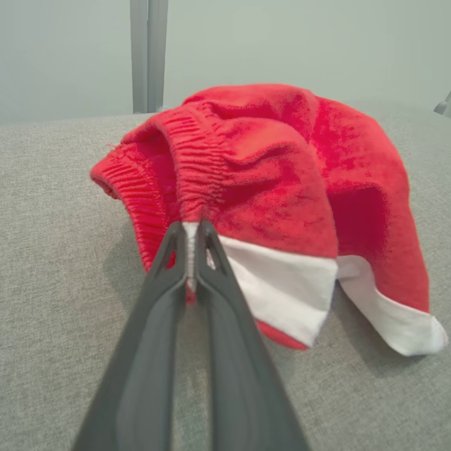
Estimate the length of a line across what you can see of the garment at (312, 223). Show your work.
Actual size ~ 15.5 cm
Endpoints: (138, 127), (428, 287)
Apparent size = sqrt((428 - 138)**2 + (287 - 127)**2) = 331 px
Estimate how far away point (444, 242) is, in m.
0.235
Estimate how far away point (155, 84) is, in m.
0.610
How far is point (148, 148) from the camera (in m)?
0.136
